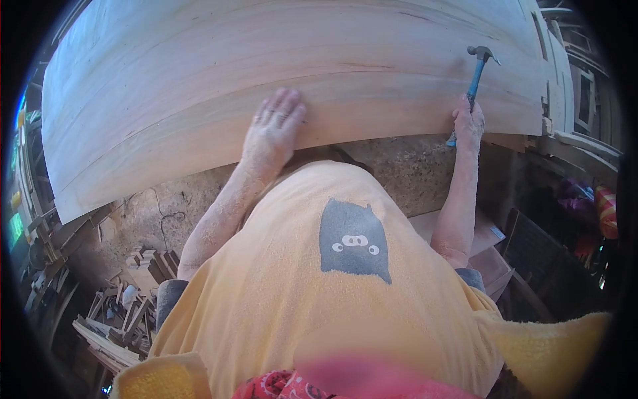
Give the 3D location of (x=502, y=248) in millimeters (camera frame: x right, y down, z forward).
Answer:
(2347, 621, 1786)

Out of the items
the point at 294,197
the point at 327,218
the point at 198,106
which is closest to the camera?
the point at 327,218

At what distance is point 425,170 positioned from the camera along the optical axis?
4.596 ft

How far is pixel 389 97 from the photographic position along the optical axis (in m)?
0.361

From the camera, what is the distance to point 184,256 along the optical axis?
313mm

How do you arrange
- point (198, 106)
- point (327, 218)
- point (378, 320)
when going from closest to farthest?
1. point (378, 320)
2. point (327, 218)
3. point (198, 106)

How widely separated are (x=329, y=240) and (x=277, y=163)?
185 millimetres

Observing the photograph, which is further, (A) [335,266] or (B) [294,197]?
(B) [294,197]

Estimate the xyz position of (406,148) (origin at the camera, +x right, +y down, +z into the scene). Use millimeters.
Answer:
(624, -377, 1354)

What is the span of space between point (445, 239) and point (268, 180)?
0.358 m

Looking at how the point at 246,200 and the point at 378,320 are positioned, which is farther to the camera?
the point at 246,200

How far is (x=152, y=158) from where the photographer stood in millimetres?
345

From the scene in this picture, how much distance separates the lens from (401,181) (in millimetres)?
1432

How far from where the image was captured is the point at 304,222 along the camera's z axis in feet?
0.742

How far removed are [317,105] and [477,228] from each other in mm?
1791

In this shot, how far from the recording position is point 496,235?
1.242 meters

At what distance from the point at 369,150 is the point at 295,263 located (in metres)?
1.241

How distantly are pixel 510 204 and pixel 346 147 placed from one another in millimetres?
2281

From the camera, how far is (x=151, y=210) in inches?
49.14

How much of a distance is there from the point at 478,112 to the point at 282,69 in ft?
1.352

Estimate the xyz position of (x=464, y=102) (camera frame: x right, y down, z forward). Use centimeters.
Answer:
(31.2, -21.1, 32.3)

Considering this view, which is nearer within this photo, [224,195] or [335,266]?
[335,266]

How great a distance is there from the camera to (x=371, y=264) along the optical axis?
0.183m
